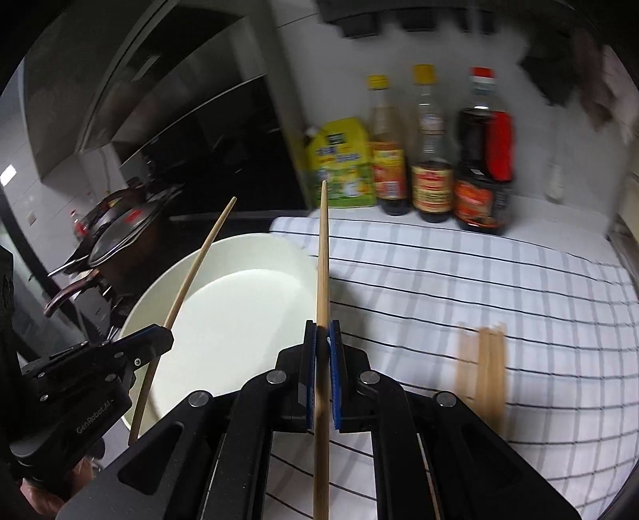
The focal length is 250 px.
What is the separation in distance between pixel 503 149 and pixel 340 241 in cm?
28.2

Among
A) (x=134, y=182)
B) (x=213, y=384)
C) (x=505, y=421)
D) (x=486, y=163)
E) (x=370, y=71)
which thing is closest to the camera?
(x=505, y=421)

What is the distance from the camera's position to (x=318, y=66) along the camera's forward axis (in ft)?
1.093

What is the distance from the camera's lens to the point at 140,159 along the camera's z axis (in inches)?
24.15

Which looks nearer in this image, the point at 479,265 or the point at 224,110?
the point at 479,265

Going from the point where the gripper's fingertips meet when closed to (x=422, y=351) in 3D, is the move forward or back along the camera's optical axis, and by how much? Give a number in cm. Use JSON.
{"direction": "forward", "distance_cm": 10.3}

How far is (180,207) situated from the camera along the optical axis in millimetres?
696

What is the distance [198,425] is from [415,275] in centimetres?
30.3

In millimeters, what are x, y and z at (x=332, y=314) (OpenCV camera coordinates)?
(14, 51, 299)

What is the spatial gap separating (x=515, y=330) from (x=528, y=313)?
0.034m

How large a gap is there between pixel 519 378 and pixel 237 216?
645 mm

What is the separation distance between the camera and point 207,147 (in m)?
0.473

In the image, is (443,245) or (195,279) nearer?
(443,245)

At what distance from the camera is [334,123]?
408 millimetres

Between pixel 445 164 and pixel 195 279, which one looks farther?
pixel 195 279

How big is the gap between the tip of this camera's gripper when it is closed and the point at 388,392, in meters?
0.062

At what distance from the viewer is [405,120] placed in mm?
313

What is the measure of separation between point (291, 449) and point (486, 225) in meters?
0.385

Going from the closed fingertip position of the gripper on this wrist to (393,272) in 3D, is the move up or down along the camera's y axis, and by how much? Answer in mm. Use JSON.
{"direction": "up", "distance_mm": 37}

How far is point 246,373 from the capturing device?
0.776ft

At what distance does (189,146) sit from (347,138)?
39.0 centimetres

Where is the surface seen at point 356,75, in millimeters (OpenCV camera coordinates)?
(62, -344, 323)

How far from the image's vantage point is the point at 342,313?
296 mm

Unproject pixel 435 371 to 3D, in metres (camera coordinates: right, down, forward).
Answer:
(0.115, 0.098, 0.212)

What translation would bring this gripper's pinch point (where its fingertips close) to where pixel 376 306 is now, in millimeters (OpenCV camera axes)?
(66, 3, 161)

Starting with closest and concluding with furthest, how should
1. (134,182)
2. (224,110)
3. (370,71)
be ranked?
(370,71)
(224,110)
(134,182)

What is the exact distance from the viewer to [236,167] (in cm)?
48.5
